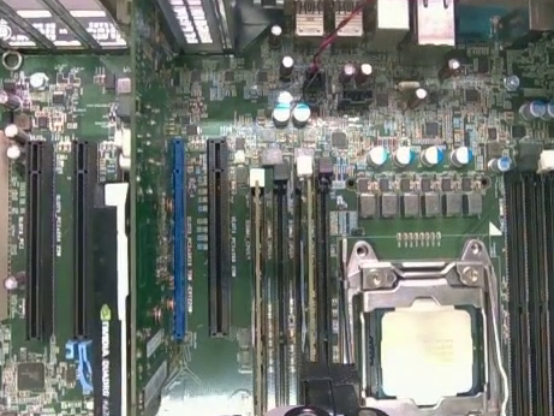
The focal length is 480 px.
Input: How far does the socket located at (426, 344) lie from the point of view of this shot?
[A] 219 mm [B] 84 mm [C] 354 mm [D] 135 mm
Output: A
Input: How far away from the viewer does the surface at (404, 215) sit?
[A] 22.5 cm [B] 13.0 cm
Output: A
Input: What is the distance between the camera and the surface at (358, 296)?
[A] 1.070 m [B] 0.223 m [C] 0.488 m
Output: B
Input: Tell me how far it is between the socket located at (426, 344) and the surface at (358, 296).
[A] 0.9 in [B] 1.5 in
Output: B
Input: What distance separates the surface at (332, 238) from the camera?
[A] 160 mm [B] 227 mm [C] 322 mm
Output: B
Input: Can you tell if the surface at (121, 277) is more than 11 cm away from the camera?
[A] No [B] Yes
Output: B
